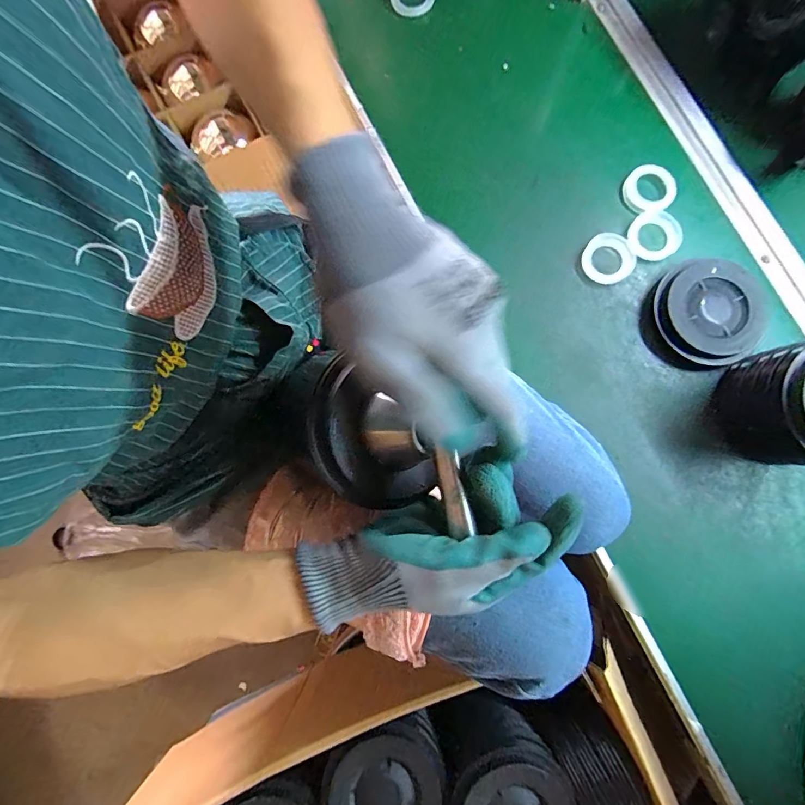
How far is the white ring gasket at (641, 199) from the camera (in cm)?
51.3
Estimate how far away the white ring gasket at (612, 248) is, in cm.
50.8
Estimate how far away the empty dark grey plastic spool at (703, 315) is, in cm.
48.9
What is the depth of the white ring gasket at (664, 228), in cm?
50.8
